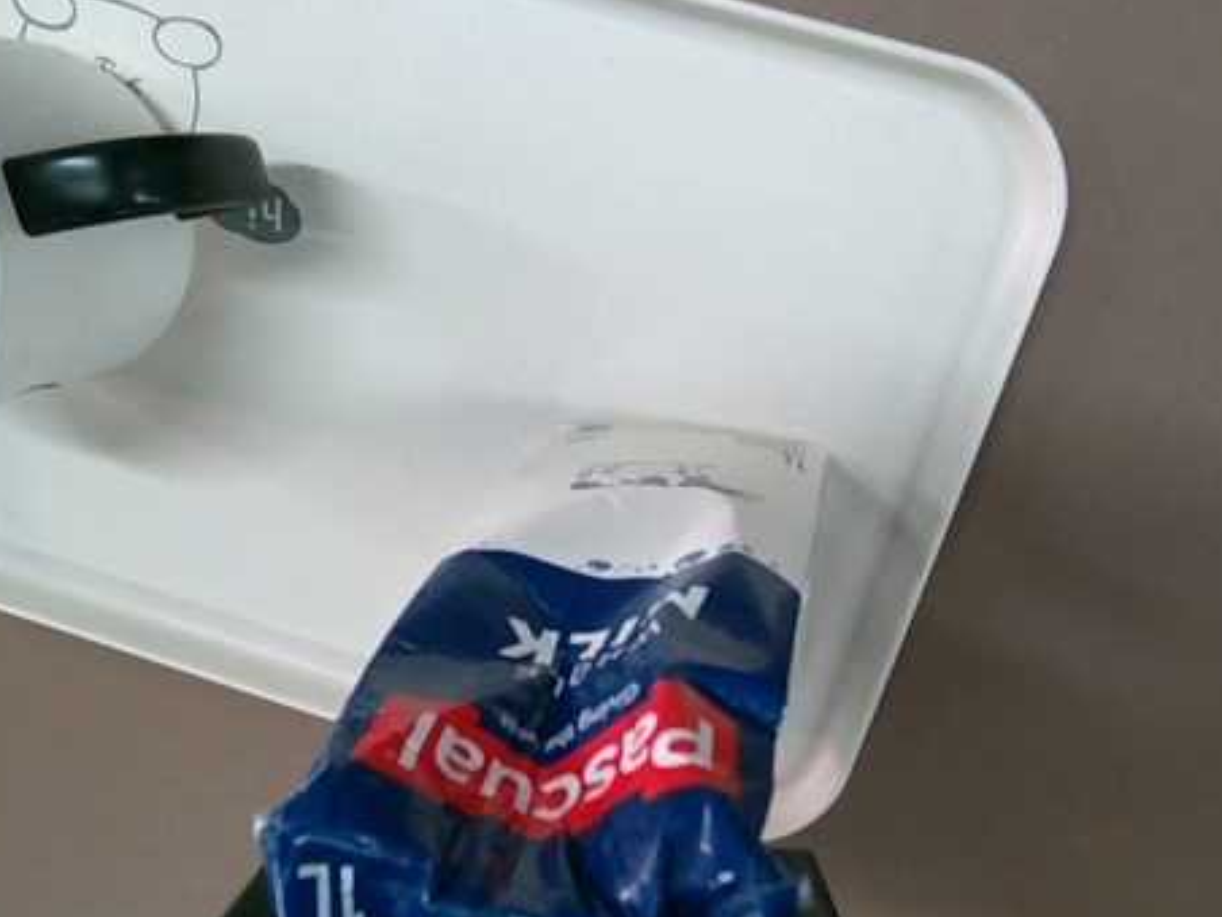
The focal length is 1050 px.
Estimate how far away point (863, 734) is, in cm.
29.7
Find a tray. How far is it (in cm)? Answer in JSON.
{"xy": [588, 187], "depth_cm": 26.9}
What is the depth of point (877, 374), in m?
0.271
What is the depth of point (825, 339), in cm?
27.0
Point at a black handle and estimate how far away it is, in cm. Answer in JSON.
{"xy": [190, 174], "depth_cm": 22.8}
